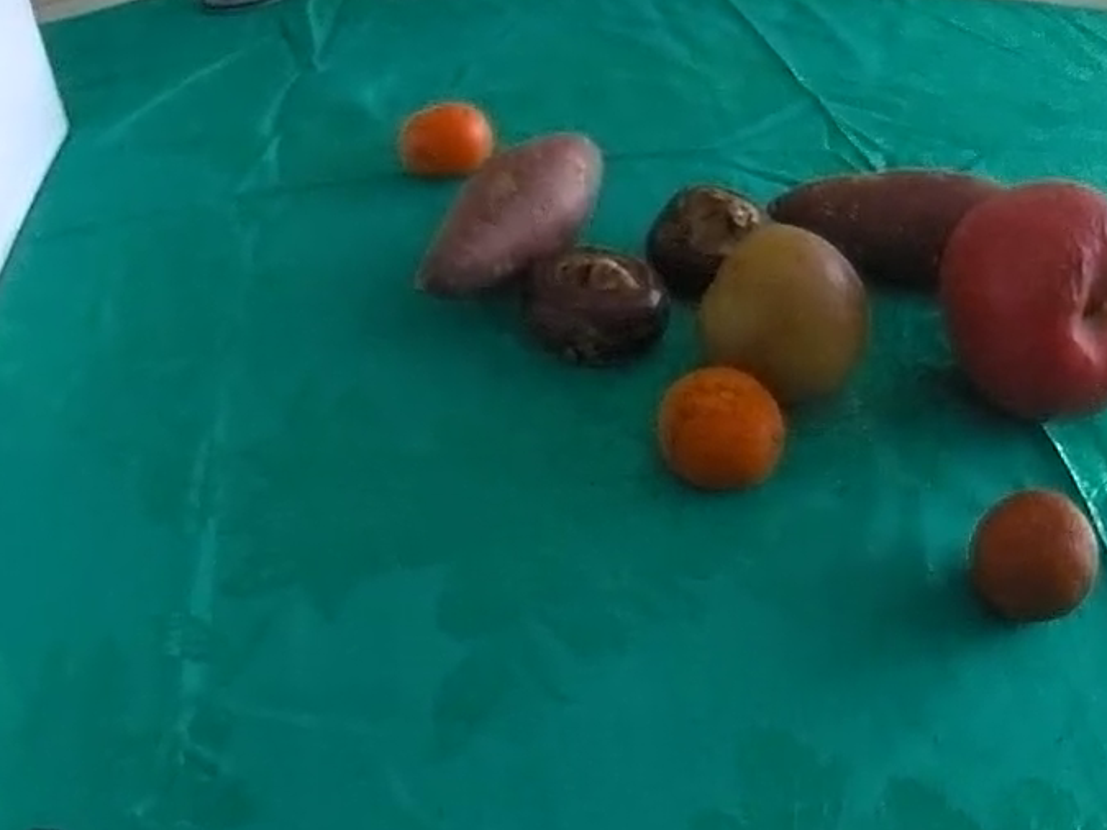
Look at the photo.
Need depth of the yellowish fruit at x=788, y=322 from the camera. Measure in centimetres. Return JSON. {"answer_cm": 25.0}
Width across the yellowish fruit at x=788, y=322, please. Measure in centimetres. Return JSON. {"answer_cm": 4.4}
